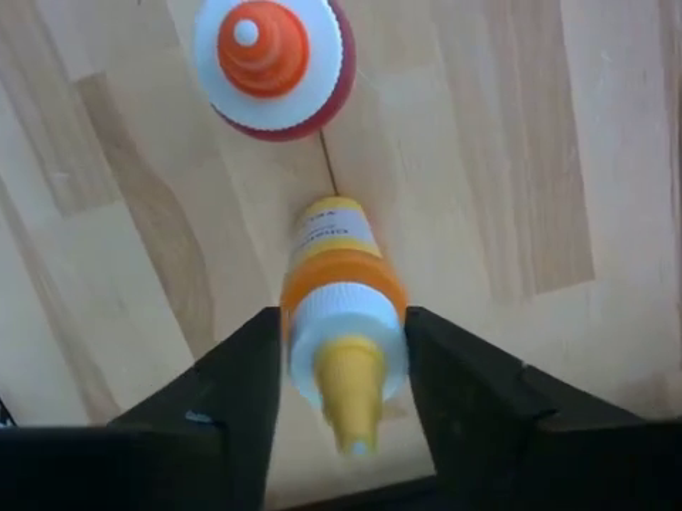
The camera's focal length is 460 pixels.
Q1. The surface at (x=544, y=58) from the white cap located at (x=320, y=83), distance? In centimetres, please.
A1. My estimate is 13 centimetres.

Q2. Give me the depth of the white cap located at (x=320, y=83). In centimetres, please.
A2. It's roughly 8 centimetres from the lens.

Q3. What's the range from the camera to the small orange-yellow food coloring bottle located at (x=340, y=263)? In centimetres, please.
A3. Approximately 11 centimetres.

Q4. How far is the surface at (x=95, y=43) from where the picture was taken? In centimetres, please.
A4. I'd estimate 16 centimetres.

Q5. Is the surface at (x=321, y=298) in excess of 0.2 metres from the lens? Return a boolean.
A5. false

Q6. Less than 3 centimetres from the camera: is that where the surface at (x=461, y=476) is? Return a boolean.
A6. false

